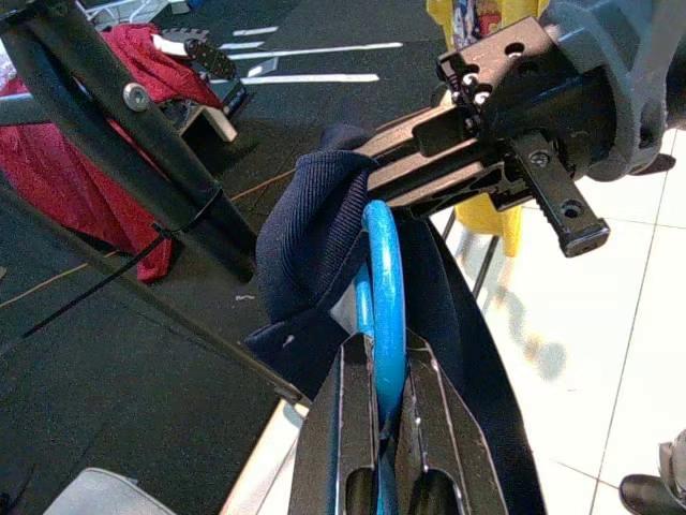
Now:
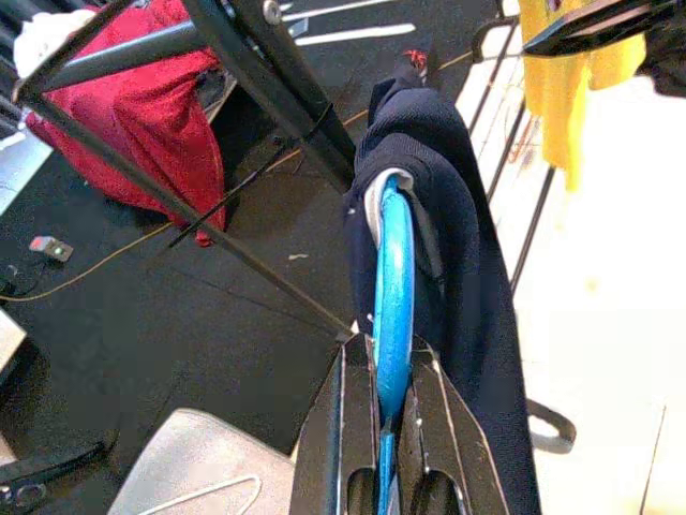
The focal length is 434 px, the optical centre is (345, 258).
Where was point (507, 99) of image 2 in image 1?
hidden
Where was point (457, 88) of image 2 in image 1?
hidden
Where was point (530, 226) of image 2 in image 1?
[477, 283]
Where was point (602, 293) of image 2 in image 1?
[544, 356]
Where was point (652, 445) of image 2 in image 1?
out of view
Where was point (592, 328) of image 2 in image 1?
[532, 392]
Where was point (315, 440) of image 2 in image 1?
on the gripper
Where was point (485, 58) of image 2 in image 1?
hidden
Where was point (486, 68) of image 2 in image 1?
hidden
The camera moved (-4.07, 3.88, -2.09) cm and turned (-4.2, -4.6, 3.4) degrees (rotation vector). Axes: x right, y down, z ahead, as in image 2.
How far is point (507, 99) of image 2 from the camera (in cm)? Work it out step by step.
Same point in image 1: hidden, so can't triangulate
Depth by eye ≈ 125.2 cm
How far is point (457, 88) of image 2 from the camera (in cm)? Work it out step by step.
Same point in image 1: hidden, so can't triangulate
Depth by eye ≈ 135.2 cm
